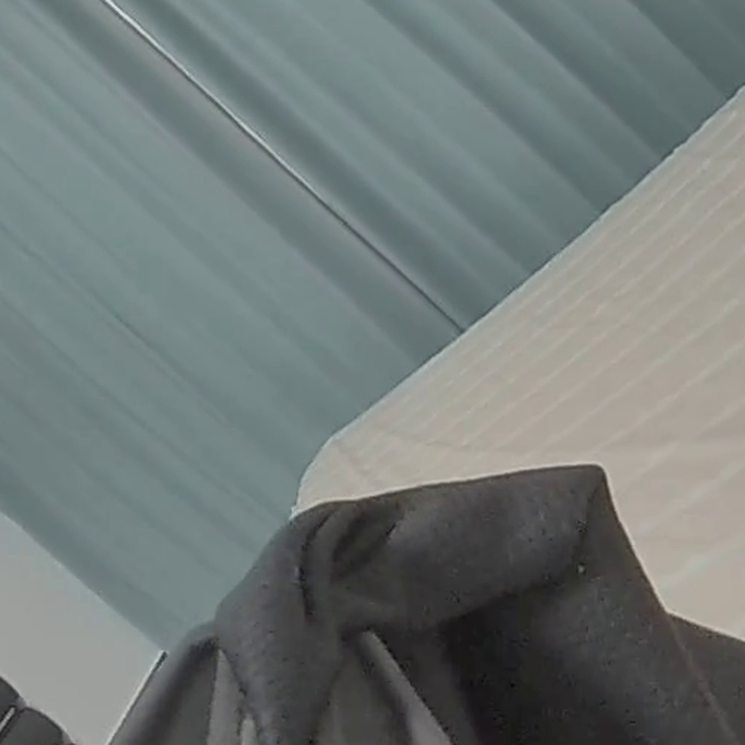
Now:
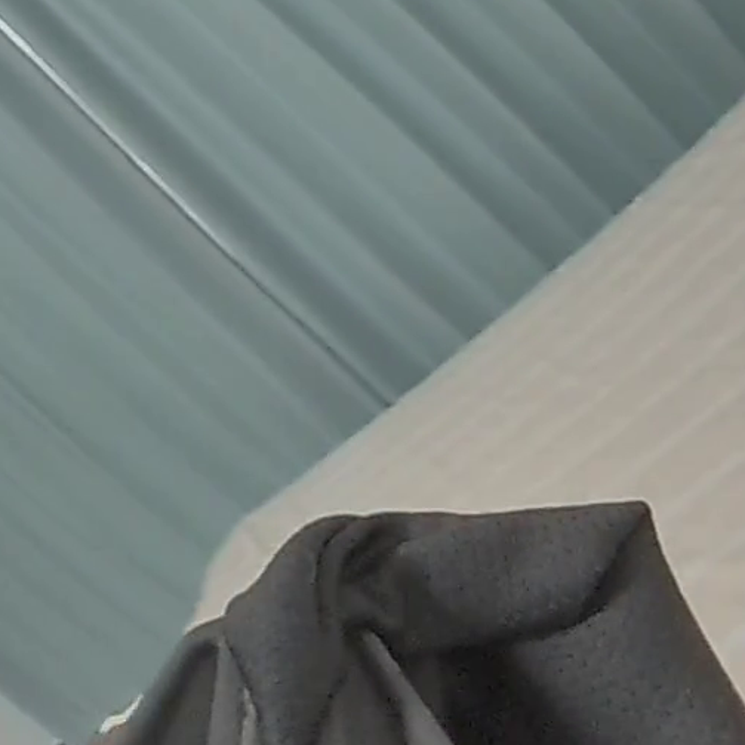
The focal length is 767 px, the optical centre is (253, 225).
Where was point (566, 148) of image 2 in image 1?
[616, 100]
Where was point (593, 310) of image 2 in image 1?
[626, 248]
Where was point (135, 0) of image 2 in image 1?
out of view
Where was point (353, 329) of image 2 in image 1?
[431, 267]
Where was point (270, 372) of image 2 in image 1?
[353, 306]
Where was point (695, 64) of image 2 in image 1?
[734, 20]
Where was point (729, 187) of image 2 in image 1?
[744, 141]
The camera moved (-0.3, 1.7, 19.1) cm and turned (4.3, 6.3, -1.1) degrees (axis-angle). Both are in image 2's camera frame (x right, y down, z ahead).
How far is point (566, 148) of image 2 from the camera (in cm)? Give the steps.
In image 1: (616, 100)
Lens distortion: too large to triangulate
Depth by eye: about 141.3 cm
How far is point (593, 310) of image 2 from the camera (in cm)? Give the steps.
In image 1: (626, 248)
Lens distortion: too large to triangulate
Depth by eye: about 94.1 cm
